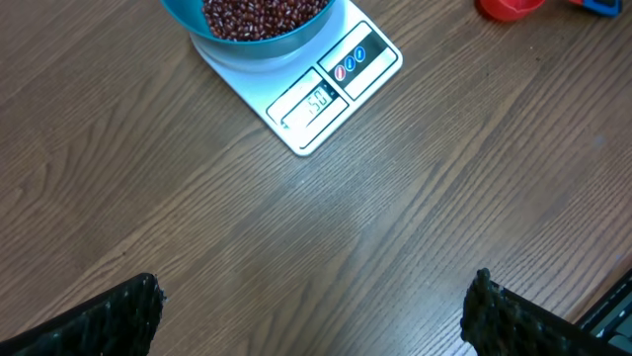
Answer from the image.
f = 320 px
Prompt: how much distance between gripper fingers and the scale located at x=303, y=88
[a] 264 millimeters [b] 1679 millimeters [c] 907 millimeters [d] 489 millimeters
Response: [a] 264 millimeters

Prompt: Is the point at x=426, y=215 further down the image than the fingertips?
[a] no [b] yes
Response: [a] no

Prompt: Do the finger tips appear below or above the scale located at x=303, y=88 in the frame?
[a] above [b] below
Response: [b] below

